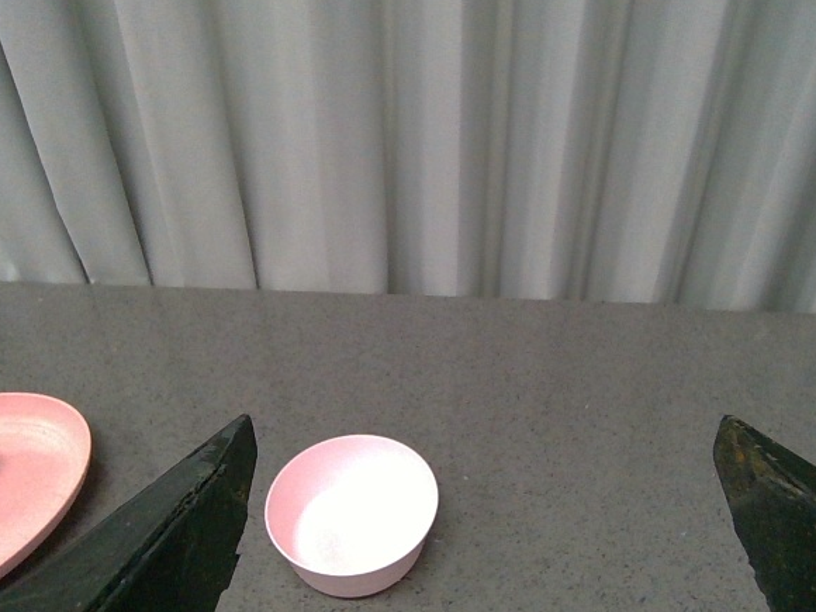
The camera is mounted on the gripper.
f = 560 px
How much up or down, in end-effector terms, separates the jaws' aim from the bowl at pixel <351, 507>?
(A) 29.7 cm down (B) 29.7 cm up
A
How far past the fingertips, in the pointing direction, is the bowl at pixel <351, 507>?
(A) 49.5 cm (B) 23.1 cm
B
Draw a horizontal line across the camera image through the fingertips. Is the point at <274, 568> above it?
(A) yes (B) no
B
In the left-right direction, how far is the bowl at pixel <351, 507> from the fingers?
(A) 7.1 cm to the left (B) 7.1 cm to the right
A
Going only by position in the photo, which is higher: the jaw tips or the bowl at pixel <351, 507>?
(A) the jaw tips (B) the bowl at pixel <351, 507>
A
